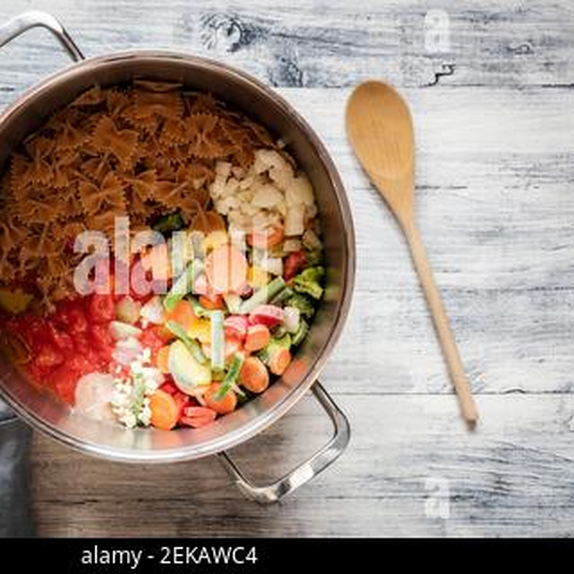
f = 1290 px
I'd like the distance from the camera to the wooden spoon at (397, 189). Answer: ~38.3 inches
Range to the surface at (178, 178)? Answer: ~37.0 inches
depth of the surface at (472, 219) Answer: ~39.1 inches
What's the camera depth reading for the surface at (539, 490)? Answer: ~39.2 inches
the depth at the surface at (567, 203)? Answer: ~39.5 inches
